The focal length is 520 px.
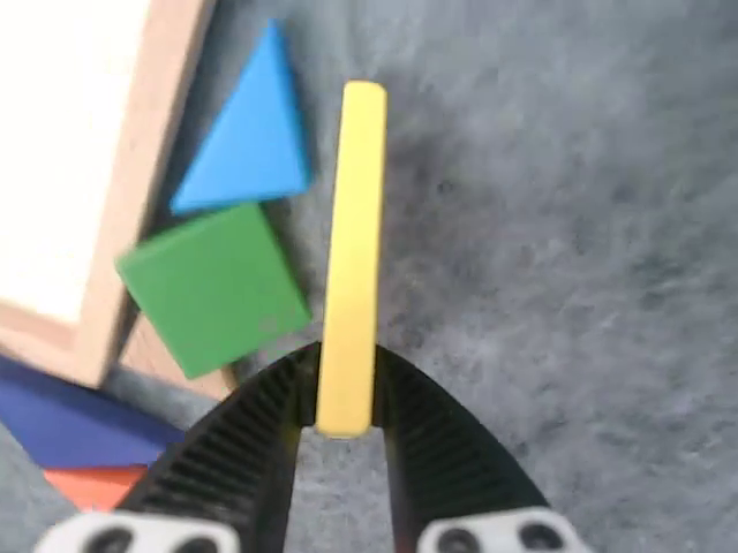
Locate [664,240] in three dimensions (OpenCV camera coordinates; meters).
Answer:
(0.080, -0.008, 0.139)

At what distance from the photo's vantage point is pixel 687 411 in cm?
16.3

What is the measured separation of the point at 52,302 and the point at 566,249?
142mm

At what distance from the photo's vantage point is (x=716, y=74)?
12.2 cm

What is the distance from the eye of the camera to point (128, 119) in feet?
0.393

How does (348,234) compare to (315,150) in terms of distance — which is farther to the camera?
(315,150)

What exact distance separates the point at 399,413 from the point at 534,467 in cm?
9.2

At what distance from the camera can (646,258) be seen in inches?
5.58

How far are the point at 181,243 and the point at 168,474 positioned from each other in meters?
0.062

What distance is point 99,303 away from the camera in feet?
0.452

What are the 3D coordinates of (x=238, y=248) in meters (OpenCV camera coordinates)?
(-0.032, -0.006, 0.133)

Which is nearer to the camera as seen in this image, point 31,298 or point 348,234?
point 348,234

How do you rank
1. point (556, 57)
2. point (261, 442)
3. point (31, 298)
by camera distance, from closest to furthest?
1. point (261, 442)
2. point (556, 57)
3. point (31, 298)

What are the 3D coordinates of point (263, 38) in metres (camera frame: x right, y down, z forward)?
(-0.022, -0.052, 0.117)

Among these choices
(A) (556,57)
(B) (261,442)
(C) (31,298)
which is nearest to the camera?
(B) (261,442)

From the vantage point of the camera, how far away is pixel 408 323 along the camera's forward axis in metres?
0.150

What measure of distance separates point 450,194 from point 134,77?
78 mm

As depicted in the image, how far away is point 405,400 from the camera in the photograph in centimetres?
10.8

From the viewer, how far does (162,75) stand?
116mm

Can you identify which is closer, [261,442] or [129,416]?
[261,442]

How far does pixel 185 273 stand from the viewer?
13.3 cm

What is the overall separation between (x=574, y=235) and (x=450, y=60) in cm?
5.6

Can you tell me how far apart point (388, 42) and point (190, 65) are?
0.044 meters
